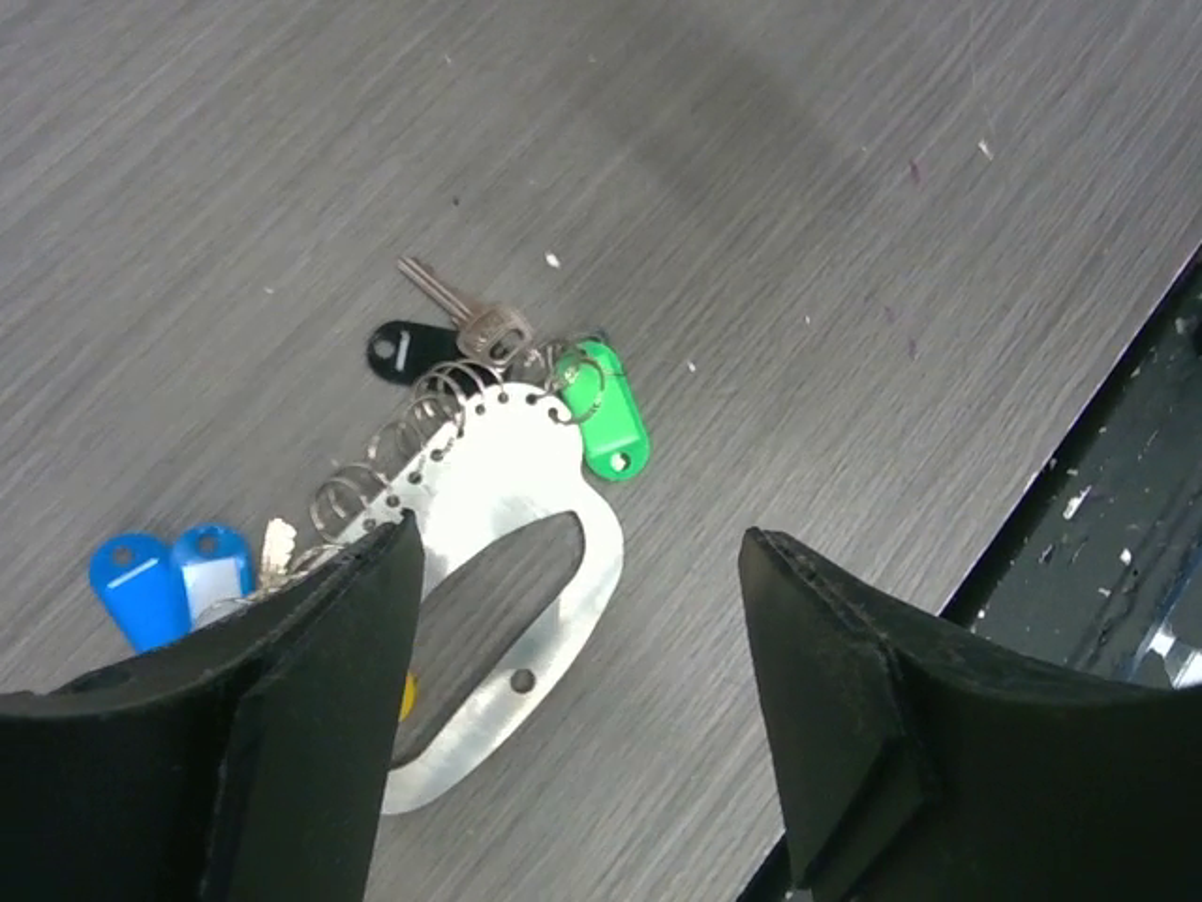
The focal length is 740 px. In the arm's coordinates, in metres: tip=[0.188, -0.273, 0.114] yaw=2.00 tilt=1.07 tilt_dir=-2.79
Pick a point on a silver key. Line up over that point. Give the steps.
Silver key: pixel (494, 337)
Spot straight below the gripper: (546, 563)
Offset right in the picture ≈ -0.019 m
Offset up in the picture ≈ 0.077 m
Picture right, in the arm's axes = (cos(yaw), sin(yaw)) = (cos(2.00), sin(2.00)) = (-0.416, 0.909)
Picture up, in the arm's axes = (-sin(yaw), cos(yaw)) = (-0.909, -0.416)
Move = offset right · picture right + offset up · picture up = -0.019 · (-0.416, 0.909) + 0.077 · (-0.909, -0.416) = (-0.062, -0.049) m
Goal = tip + move = (0.188, -0.273) + (-0.062, -0.049) = (0.126, -0.322) m
Distance to move = √((-0.062)² + (-0.049)²) = 0.079 m
Already lined up (within 0.02 m)? 0.079 ≥ 0.02, so no
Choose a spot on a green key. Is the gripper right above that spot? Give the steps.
Green key: pixel (603, 403)
Spot straight below the gripper: (546, 563)
Offset right in the picture ≈ 0.018 m
Offset up in the picture ≈ 0.054 m
Picture right, in the arm's axes = (cos(yaw), sin(yaw)) = (cos(2.00), sin(2.00)) = (-0.416, 0.909)
Picture up, in the arm's axes = (-sin(yaw), cos(yaw)) = (-0.909, -0.416)
Move = offset right · picture right + offset up · picture up = 0.018 · (-0.416, 0.909) + 0.054 · (-0.909, -0.416) = (-0.057, -0.006) m
Goal = tip + move = (0.188, -0.273) + (-0.057, -0.006) = (0.131, -0.279) m
Distance to move = √((-0.057)² + (-0.006)²) = 0.057 m
Lined up (within 0.02 m)? 0.057 ≥ 0.02, so no
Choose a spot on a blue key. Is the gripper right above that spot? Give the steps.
Blue key: pixel (132, 574)
Spot straight below the gripper: (546, 563)
Offset right in the picture ≈ -0.123 m
Offset up in the picture ≈ -0.004 m
Picture right, in the arm's axes = (cos(yaw), sin(yaw)) = (cos(2.00), sin(2.00)) = (-0.416, 0.909)
Picture up, in the arm's axes = (-sin(yaw), cos(yaw)) = (-0.909, -0.416)
Move = offset right · picture right + offset up · picture up = -0.123 · (-0.416, 0.909) + (-0.004) · (-0.909, -0.416) = (0.055, -0.110) m
Goal = tip + move = (0.188, -0.273) + (0.055, -0.110) = (0.243, -0.383) m
Distance to move = √(0.055² + (-0.110)²) = 0.123 m
Lined up (within 0.02 m)? 0.123 ≥ 0.02, so no
